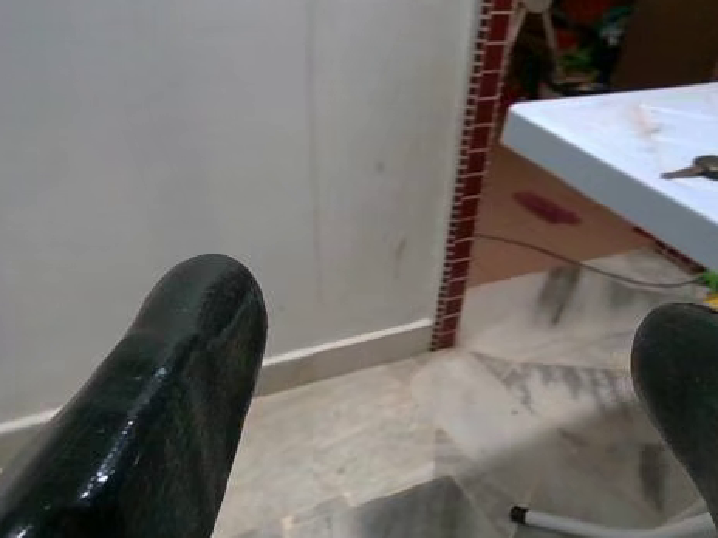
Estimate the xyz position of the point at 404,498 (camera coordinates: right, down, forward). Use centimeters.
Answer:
(7.8, 39.6, 107.1)

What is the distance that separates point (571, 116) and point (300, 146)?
49.4 cm

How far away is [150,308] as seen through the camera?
86 mm

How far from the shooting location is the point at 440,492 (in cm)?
108.2

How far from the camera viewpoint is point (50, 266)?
96.3 cm

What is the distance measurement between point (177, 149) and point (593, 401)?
0.95 metres

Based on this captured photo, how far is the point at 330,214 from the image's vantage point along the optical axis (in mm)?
1121

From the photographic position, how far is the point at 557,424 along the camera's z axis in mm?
1229

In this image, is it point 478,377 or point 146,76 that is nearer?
point 146,76

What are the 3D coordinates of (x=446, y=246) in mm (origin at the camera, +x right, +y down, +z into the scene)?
(175, -45, 1255)

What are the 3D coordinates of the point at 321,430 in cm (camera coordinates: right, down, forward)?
(-7.1, 30.5, 118.8)

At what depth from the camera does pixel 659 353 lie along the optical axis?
94 mm

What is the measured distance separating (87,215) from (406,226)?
54.7 centimetres

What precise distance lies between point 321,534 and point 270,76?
721 mm

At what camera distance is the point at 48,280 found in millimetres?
972

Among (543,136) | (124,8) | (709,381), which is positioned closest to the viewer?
(709,381)

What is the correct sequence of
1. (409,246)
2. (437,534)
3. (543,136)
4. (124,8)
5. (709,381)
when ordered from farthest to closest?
(409,246), (437,534), (124,8), (543,136), (709,381)

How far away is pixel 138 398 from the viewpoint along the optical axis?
66 mm

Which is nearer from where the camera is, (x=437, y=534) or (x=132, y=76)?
(x=132, y=76)

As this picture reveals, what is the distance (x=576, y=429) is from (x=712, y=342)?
4.073 ft

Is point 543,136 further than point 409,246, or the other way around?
point 409,246

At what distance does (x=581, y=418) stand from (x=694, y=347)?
1268mm

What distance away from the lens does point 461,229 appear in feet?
4.08
